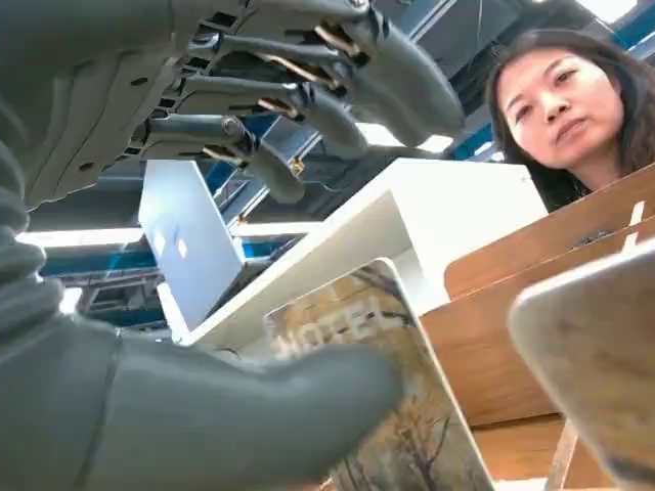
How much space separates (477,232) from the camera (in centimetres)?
31.4

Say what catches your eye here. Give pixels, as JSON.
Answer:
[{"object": "card", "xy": [432, 417]}]

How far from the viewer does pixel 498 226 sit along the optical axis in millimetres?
329

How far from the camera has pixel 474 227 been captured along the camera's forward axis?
12.36 inches

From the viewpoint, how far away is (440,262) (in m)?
0.286
